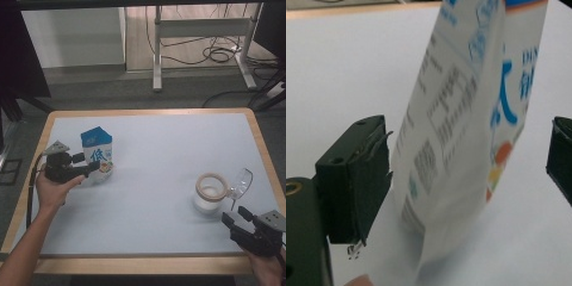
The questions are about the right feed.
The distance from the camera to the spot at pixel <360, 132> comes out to 0.091 meters.
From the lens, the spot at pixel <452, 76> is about 0.113 meters away.
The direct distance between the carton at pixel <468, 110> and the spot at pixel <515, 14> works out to 0.040 meters.
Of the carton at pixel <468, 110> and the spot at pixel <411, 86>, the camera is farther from the spot at pixel <411, 86>.
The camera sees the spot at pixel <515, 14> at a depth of 0.099 meters.
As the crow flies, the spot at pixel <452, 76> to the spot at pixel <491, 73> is 0.018 meters.
